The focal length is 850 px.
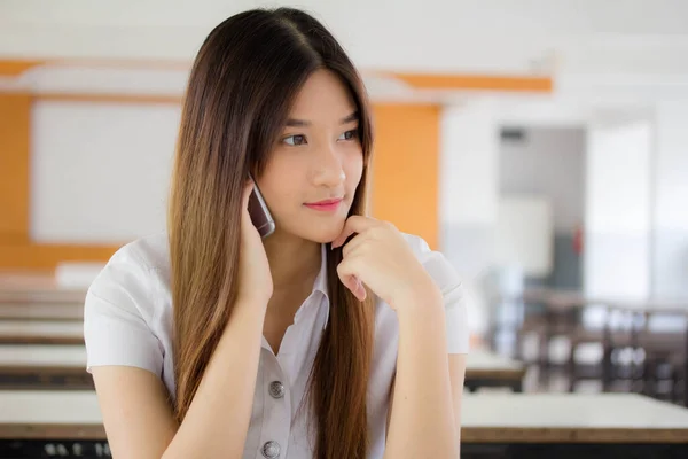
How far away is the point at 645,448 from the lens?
1.81 metres

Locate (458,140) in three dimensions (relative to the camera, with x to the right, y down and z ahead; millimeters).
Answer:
(1357, -1057, 10125)

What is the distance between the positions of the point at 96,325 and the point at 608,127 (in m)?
10.4

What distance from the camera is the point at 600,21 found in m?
6.07

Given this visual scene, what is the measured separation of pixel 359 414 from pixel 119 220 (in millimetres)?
8424

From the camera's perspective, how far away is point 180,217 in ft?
4.73

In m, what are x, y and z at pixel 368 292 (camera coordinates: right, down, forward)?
(0.05, 0.11, 1.56)

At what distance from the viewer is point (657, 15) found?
611 centimetres

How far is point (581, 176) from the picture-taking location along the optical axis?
525 inches

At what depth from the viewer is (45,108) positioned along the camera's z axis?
30.8ft

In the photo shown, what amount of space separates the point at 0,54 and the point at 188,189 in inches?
214

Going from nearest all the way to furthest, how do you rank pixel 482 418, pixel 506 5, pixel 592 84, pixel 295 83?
1. pixel 295 83
2. pixel 482 418
3. pixel 506 5
4. pixel 592 84

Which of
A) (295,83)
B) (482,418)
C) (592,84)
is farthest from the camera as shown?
(592,84)

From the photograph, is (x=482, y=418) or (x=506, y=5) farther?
(x=506, y=5)

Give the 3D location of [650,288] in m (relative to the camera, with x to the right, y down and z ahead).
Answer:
(3.75, 0.72, 10.40)

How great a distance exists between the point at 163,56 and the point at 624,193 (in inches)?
265

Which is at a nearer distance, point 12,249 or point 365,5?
point 365,5

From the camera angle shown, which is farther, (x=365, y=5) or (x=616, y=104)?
(x=616, y=104)

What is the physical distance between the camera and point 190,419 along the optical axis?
4.28ft

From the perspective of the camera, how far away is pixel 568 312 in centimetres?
878

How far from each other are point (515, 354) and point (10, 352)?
668cm

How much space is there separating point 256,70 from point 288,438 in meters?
0.63

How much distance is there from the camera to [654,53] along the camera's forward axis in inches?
296
